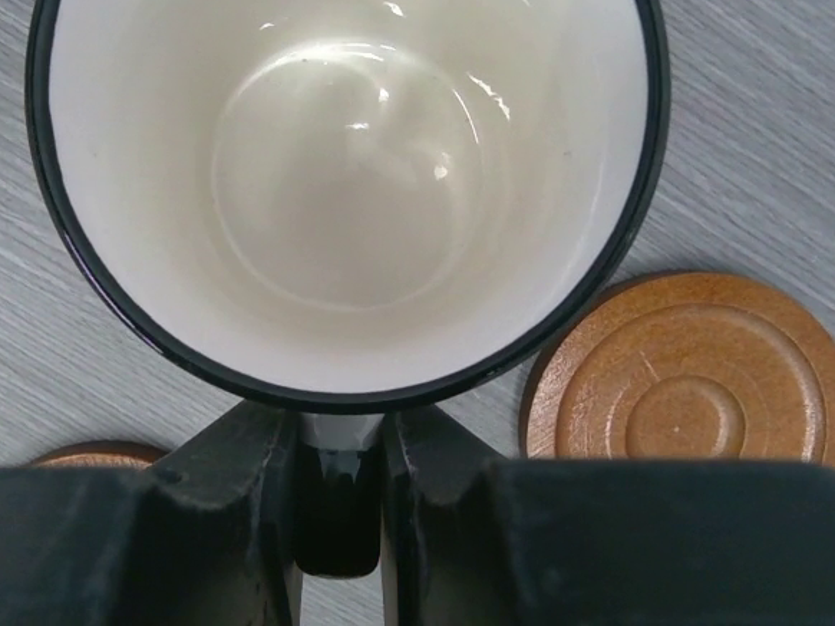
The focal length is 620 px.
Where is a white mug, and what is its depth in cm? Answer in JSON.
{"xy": [346, 121], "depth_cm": 10.7}
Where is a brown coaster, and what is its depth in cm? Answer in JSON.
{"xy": [697, 372], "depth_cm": 20.5}
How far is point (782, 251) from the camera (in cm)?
20.9
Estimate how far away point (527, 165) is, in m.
0.091
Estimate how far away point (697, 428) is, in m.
0.208
